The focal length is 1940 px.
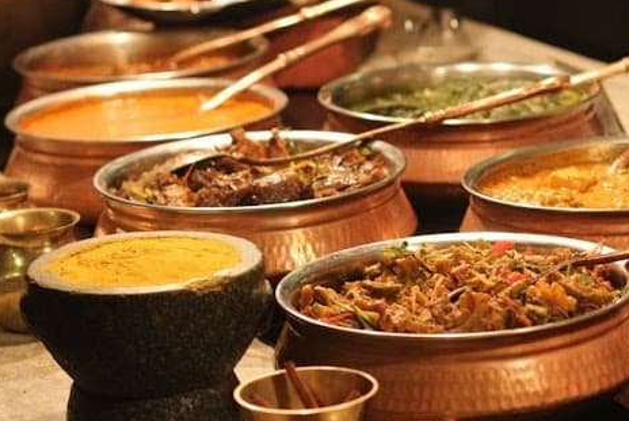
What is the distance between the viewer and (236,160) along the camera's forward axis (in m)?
2.88

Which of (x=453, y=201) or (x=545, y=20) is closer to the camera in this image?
(x=453, y=201)

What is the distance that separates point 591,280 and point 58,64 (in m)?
1.79

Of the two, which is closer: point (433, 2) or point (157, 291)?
point (157, 291)

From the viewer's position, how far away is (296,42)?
390 cm

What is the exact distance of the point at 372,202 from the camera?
8.86ft

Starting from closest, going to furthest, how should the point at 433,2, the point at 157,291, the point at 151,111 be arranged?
the point at 157,291 → the point at 151,111 → the point at 433,2

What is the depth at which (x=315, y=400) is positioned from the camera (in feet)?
6.63

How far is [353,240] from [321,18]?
1.31m

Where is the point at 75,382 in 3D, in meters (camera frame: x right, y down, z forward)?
(-0.29, 0.21, 2.37)

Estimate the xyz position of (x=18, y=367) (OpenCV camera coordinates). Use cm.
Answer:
(-41, 22, 268)

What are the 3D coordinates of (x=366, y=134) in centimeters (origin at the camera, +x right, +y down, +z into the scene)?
(8, -11, 285)

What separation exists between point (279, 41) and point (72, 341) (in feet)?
5.67

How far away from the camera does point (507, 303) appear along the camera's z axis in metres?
2.17

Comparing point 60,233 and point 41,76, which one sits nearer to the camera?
point 60,233

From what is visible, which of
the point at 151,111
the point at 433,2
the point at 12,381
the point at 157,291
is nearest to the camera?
the point at 157,291

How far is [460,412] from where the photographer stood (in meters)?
2.09

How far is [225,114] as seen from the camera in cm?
336

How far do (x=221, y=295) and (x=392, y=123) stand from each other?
2.72ft

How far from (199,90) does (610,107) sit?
74 centimetres

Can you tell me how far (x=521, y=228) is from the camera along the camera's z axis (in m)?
2.52

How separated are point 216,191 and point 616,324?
2.49ft

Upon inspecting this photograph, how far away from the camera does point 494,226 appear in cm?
256
